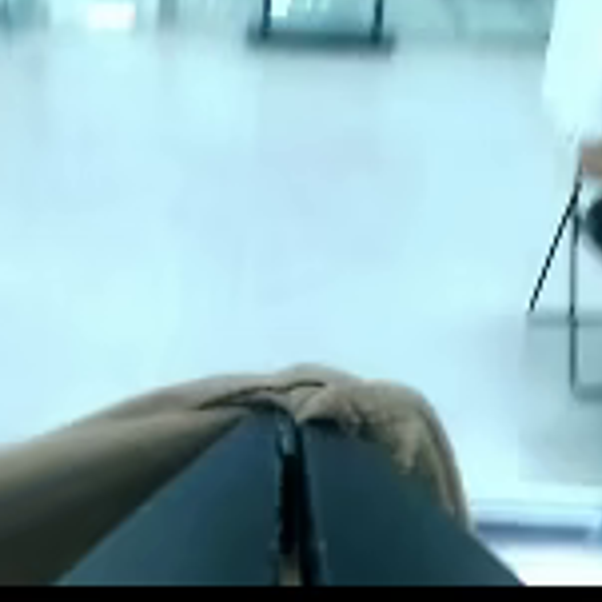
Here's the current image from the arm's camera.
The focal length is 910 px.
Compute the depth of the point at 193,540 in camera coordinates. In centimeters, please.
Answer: approx. 12.8 centimeters
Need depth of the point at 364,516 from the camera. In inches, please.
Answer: approx. 5.4 inches
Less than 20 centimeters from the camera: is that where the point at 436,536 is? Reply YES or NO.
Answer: YES
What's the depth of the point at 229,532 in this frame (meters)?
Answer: approx. 0.130 meters
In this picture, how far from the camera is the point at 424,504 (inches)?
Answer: approx. 5.5 inches
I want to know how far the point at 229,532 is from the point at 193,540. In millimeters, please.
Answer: approx. 5 millimeters
